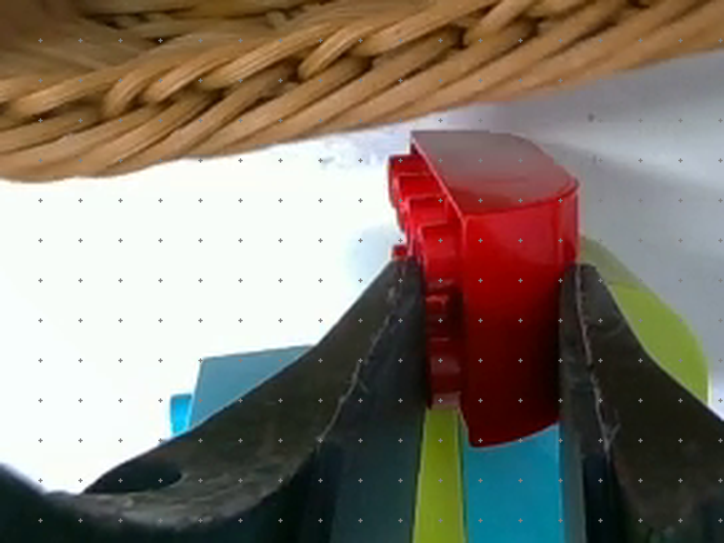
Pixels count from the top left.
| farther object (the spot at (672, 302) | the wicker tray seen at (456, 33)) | The spot at (672, 302). |
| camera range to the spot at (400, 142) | 21cm. |
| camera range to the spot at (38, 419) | 24cm. |
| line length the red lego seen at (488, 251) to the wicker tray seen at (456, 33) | 4cm. |
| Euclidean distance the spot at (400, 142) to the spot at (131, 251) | 6cm. |
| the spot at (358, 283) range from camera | 22cm. |
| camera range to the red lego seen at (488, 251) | 13cm. |
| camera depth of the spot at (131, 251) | 23cm. |
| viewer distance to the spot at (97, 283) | 23cm. |
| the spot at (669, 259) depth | 21cm. |
